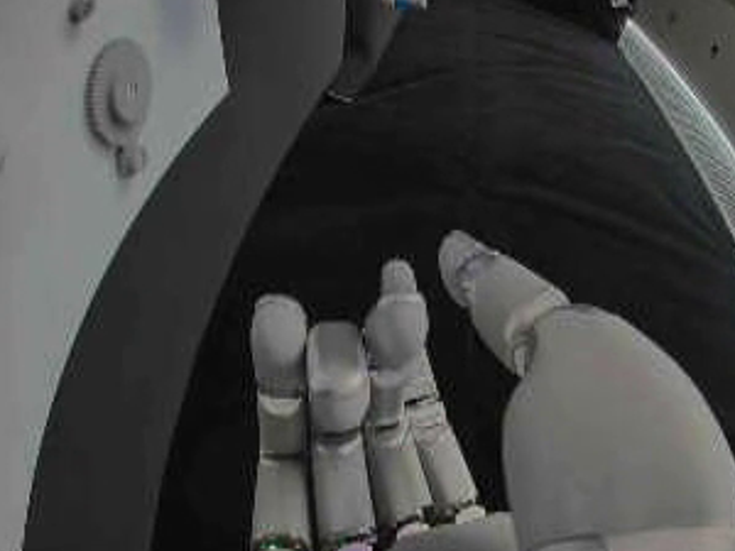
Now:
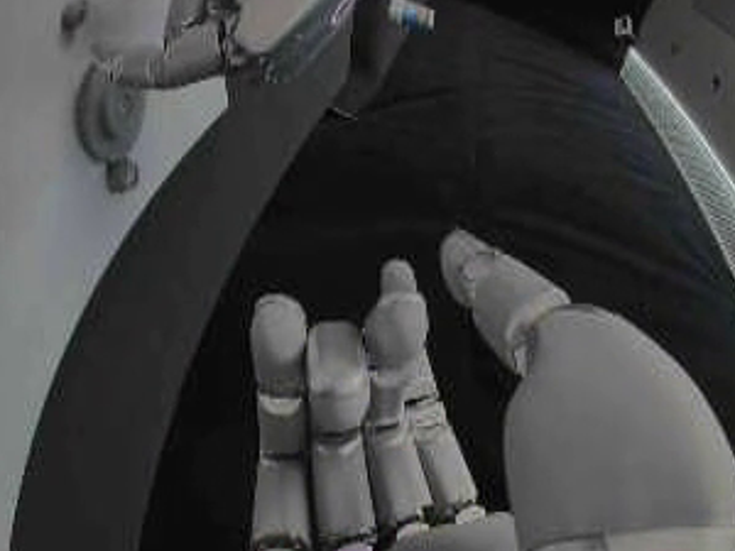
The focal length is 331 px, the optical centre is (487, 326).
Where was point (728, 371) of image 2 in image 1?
[732, 337]
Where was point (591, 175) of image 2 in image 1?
[590, 146]
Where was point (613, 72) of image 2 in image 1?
[611, 44]
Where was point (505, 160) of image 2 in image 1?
[503, 135]
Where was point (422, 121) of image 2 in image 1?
[419, 101]
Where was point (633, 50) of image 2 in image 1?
[630, 21]
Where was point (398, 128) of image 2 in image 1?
[395, 109]
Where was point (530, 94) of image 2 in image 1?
[526, 69]
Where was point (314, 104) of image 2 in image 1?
[311, 88]
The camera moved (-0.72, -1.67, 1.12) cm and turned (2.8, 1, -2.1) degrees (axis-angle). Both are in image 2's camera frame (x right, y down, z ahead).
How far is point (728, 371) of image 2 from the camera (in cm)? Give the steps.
Same point in image 1: (732, 337)
Lens distortion: too large to triangulate
Depth by eye ≈ 101.5 cm
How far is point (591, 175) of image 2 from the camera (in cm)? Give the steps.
Same point in image 1: (590, 146)
Lens distortion: too large to triangulate
Depth by eye ≈ 131.0 cm
